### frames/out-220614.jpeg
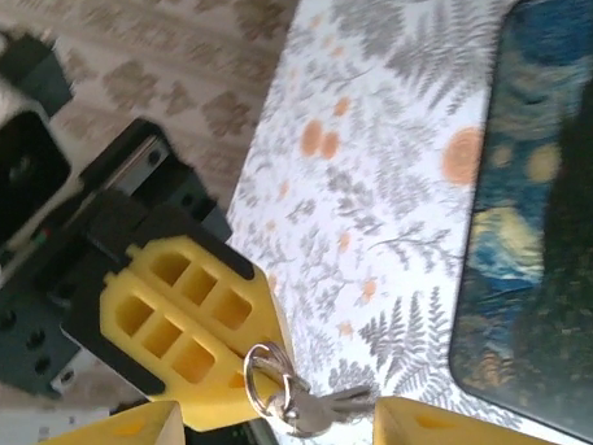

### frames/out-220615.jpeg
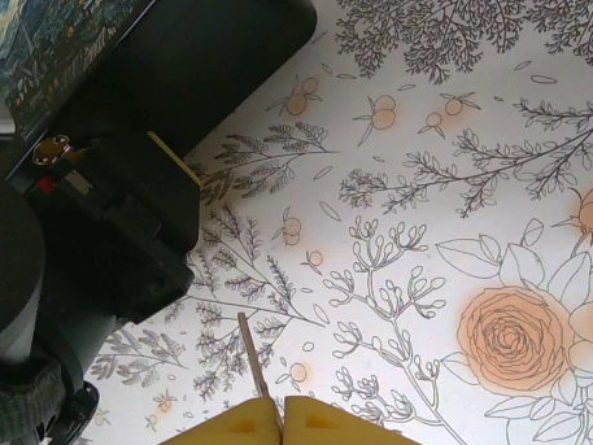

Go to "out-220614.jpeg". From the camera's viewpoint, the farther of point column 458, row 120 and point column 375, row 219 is point column 375, row 219.
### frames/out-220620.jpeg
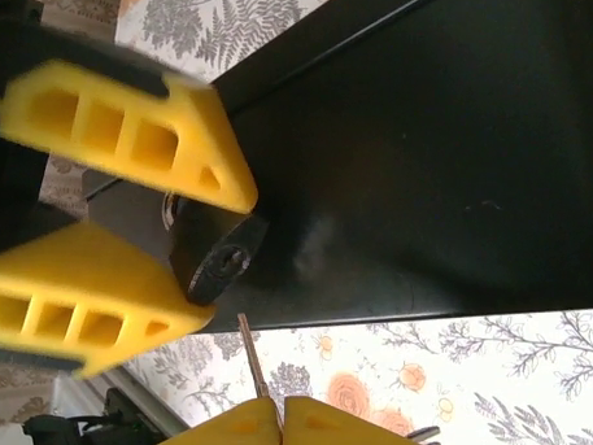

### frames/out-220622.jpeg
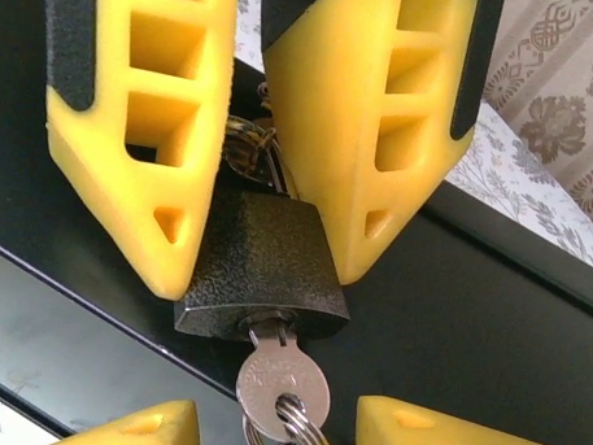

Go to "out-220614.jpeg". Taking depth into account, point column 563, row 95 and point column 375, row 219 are 23.1cm apart.
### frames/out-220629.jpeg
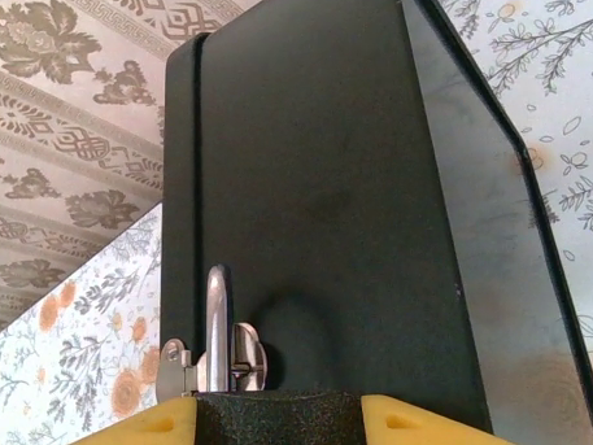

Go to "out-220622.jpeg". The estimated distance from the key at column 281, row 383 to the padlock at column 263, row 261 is 2.1cm.
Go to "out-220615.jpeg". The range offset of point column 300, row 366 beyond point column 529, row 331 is 5.1cm.
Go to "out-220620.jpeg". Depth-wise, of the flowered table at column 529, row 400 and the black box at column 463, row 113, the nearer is the black box.
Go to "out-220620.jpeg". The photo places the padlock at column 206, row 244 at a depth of 13.8cm.
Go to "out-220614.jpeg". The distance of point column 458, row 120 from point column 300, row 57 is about 28.3cm.
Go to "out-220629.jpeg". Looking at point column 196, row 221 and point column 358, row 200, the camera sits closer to point column 358, row 200.
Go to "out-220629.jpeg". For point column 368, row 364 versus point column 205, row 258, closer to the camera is point column 368, row 364.
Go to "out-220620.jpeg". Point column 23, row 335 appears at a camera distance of 12.6cm.
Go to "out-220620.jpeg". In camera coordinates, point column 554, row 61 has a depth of 9.7cm.
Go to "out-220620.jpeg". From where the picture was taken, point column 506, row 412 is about 27.1cm away.
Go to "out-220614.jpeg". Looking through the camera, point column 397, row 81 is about 43.5cm away.
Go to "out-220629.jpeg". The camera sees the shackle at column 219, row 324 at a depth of 10.9cm.
